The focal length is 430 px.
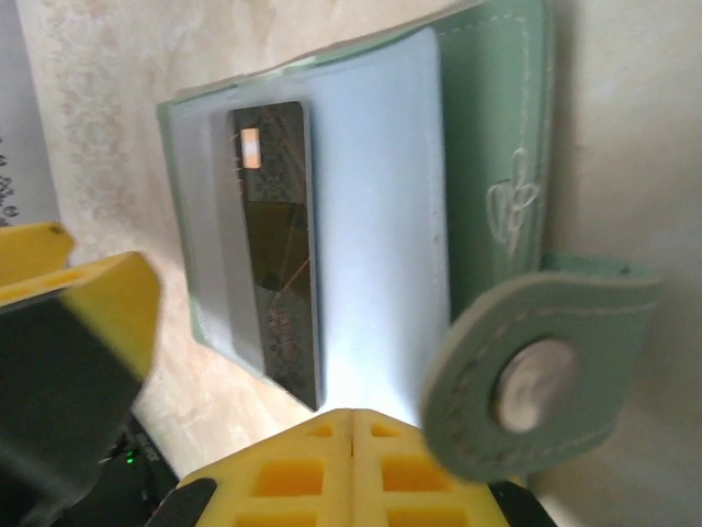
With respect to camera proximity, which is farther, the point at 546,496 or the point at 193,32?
the point at 193,32

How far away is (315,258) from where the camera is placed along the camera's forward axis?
0.370 ft

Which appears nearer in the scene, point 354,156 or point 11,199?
point 354,156

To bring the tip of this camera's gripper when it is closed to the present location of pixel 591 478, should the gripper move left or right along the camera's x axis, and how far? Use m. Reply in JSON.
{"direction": "right", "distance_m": 0.043}

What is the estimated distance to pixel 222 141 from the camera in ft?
0.453

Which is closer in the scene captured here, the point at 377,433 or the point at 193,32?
the point at 377,433

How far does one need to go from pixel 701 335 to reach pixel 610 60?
1.65 inches

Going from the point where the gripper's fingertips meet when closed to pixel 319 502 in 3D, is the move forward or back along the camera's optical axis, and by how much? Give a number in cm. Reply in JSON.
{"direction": "back", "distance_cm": 3.4}

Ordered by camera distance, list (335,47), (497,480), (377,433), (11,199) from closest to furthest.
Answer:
(497,480) → (377,433) → (335,47) → (11,199)

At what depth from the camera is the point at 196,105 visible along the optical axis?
148mm

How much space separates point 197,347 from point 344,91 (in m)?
0.173

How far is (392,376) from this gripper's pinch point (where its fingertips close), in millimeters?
16

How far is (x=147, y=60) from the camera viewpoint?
0.199m

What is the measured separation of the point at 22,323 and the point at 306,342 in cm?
6.9

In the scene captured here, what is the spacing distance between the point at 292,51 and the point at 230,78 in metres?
0.037

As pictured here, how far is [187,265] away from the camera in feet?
0.617

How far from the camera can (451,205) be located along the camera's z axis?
0.270ft

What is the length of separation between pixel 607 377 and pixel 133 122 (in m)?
0.249

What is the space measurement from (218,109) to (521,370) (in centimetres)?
12.0

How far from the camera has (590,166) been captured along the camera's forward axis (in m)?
0.068

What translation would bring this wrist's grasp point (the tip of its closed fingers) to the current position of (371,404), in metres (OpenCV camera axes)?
(0.005, -0.001, 0.017)

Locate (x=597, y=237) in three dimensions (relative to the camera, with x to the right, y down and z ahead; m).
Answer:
(0.040, -0.005, 0.069)

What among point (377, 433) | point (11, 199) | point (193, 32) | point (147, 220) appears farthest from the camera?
point (11, 199)

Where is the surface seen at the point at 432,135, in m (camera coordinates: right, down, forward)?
(0.015, -0.024, 0.078)

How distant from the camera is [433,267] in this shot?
0.277 ft

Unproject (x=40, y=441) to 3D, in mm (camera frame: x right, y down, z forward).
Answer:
(-77, 43, 106)

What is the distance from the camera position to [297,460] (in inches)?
2.79
